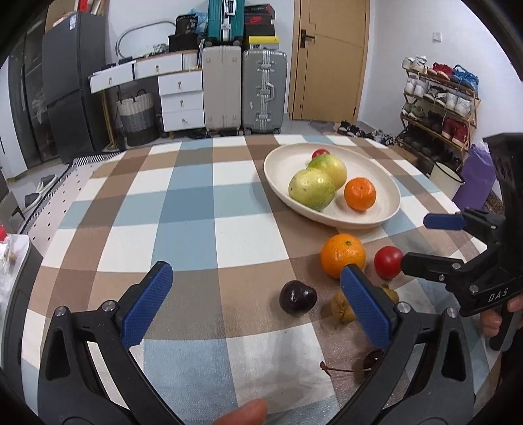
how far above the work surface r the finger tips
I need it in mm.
42
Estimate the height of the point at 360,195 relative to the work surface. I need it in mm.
29
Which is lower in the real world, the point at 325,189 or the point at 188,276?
point at 188,276
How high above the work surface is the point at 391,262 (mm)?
24
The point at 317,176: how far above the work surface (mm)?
49
